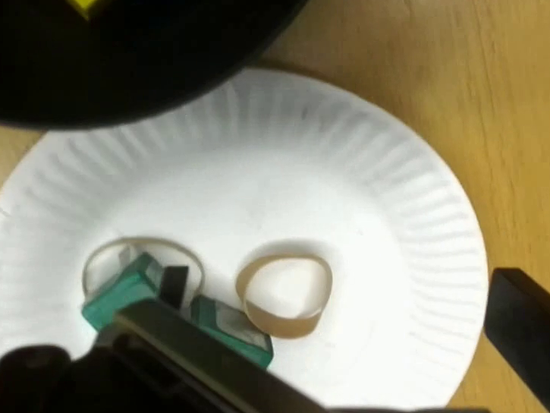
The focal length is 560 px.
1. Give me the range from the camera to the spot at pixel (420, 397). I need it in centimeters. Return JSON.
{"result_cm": 29.0}
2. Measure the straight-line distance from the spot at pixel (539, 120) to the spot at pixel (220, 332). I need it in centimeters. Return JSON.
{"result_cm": 16.7}
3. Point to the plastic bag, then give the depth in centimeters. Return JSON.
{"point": null, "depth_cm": null}
